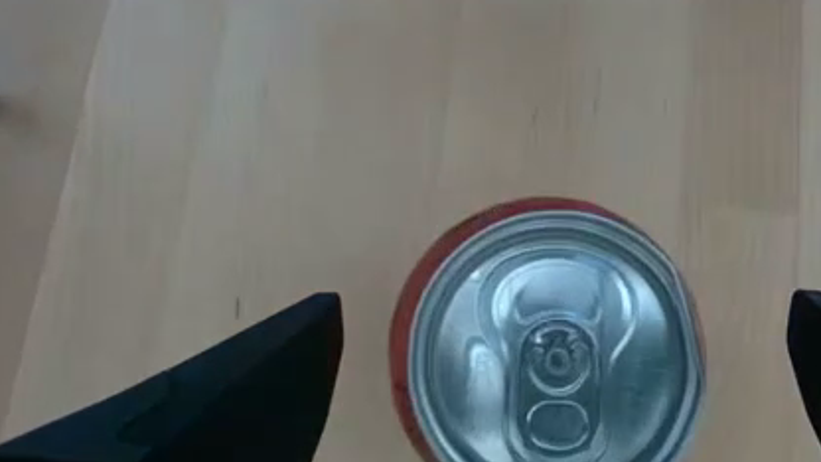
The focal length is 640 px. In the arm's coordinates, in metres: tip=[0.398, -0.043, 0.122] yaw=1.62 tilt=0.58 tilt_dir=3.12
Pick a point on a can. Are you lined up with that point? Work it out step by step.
Can: pixel (549, 360)
Going straight down, the gripper lands at: (549, 320)
Error right in the picture ≈ 0.000 m
Error up in the picture ≈ -0.007 m
Picture right, in the arm's axes = (cos(yaw), sin(yaw)) = (cos(1.62), sin(1.62)) = (-0.049, 0.999)
Picture up, in the arm's axes = (-sin(yaw), cos(yaw)) = (-0.999, -0.049)
Move = error right * picture right + error up * picture up = 0.000 * (-0.049, 0.999) + (-0.007) * (-0.999, -0.049) = (0.007, 0.000) m
Goal = tip + move = (0.398, -0.043) + (0.007, 0.000) = (0.405, -0.043) m
Length of the move = sqrt(0.007^2 + 0.000^2) = 0.007 m
Lined up (within 0.02 m)? 0.007 < 0.02, so yes
